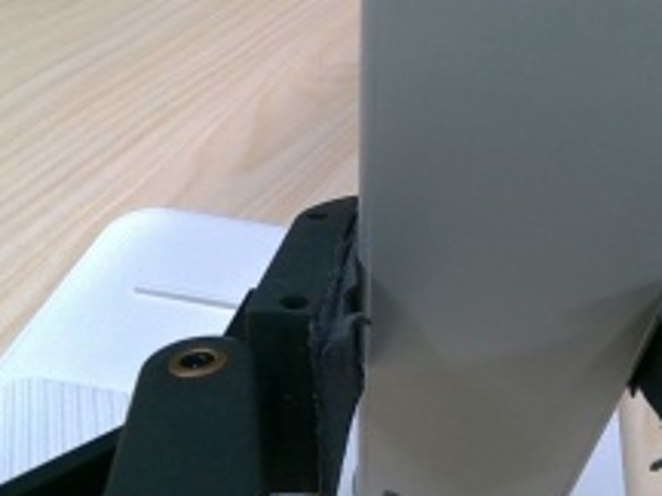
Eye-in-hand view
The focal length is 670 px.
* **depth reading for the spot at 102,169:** 28.4cm.
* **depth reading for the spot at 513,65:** 6.4cm.
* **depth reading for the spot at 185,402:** 6.7cm.
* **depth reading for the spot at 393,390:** 10.5cm.
